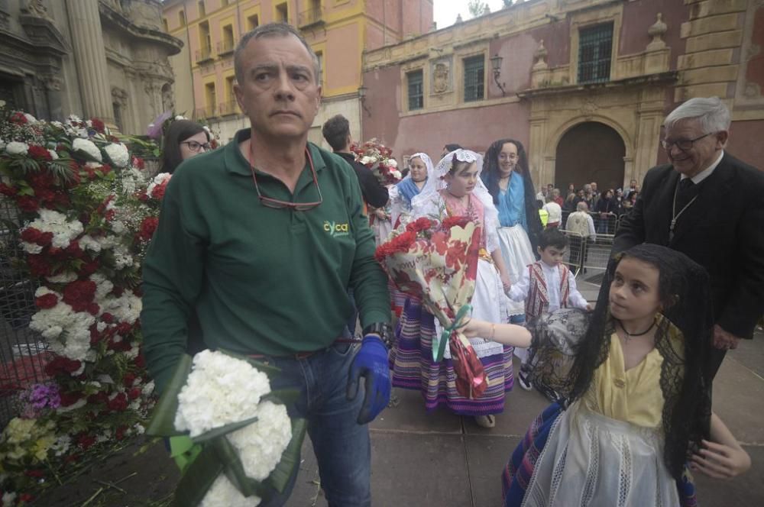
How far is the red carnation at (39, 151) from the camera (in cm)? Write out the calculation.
Opposite edges: (27, 153), (53, 156)
True size ≈ 14.2 cm
Apparent size = √((53 − 27)² + (156 − 153)²) = 26 px
Focal length ≈ 390 px
Depth = focal length × true size / apparent size = 390 × 14.2 / 26 = 213.0 cm
